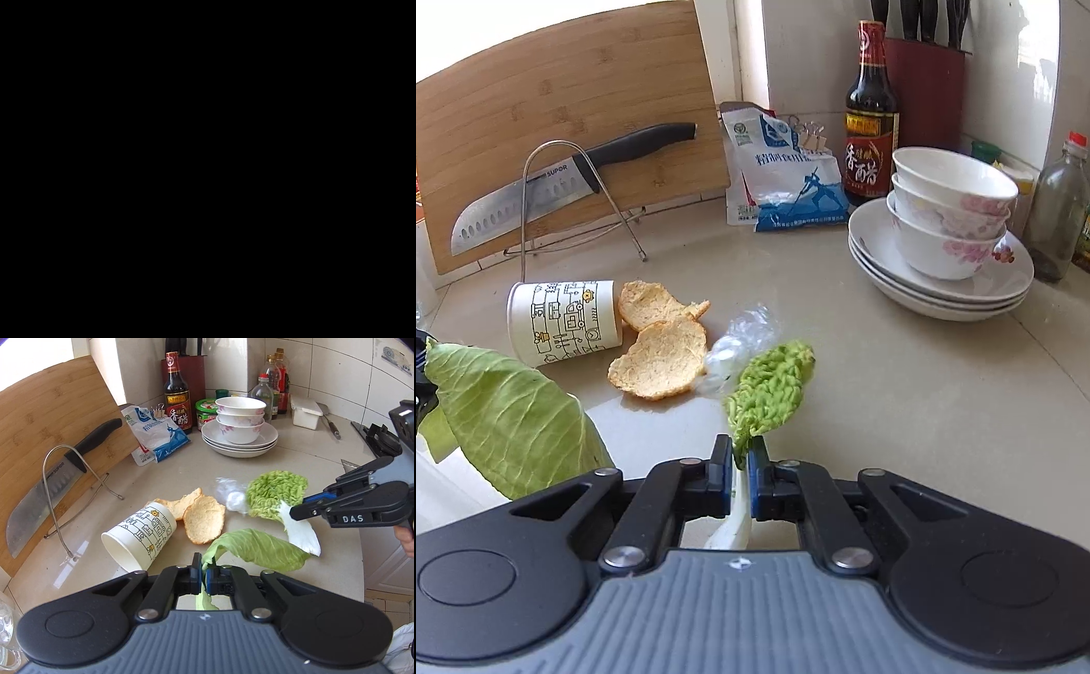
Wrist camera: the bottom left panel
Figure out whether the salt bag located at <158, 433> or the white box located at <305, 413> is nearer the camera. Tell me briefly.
The salt bag, it seems.
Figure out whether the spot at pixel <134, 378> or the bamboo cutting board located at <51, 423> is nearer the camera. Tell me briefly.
The bamboo cutting board located at <51, 423>, it seems.
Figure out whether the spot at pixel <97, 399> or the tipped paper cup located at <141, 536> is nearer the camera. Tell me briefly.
The tipped paper cup located at <141, 536>, it seems.
